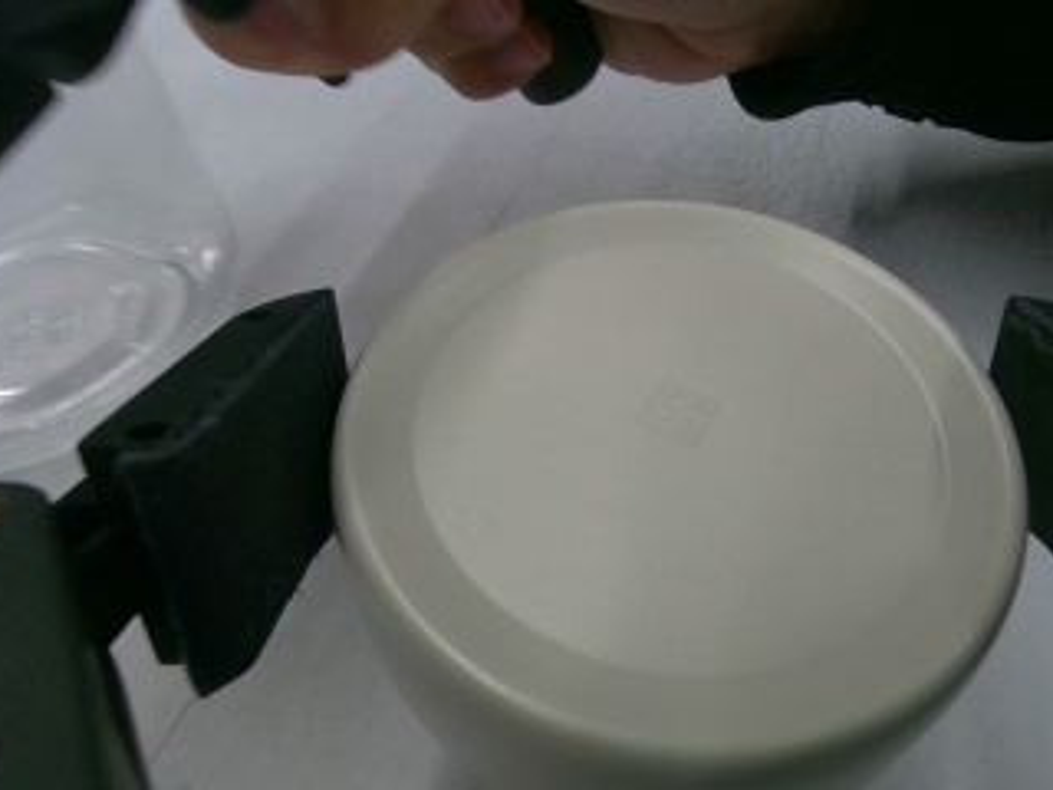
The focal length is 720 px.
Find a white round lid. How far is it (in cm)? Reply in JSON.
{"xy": [672, 478], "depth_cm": 7.3}
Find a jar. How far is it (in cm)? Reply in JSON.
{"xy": [57, 311], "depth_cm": 19.4}
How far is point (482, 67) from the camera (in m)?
0.153
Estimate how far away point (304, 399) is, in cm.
7.6
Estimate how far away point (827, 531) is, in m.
0.070
